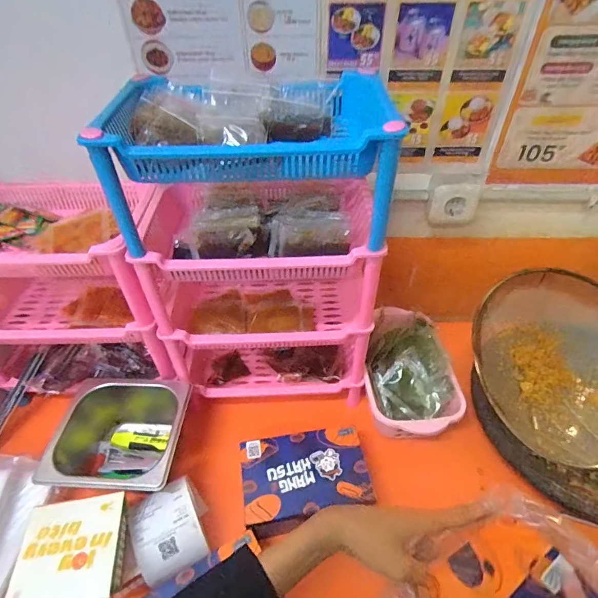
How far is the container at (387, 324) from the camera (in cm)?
66.7
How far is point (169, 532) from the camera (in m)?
0.490
